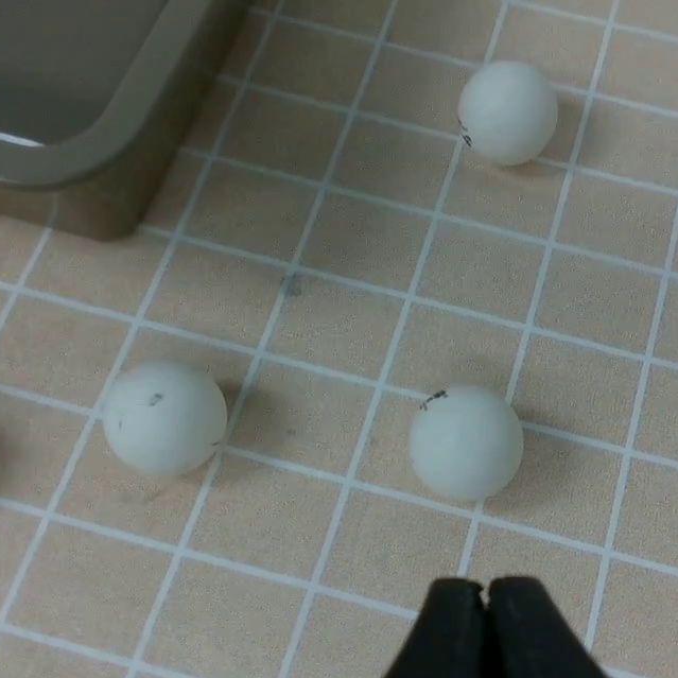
How wide does the hand have to open to take the white table tennis ball at pixel (505, 109), in inches? Use a full sentence. -> A gripper closing on the white table tennis ball at pixel (505, 109) needs an opening of about 1.5 inches.
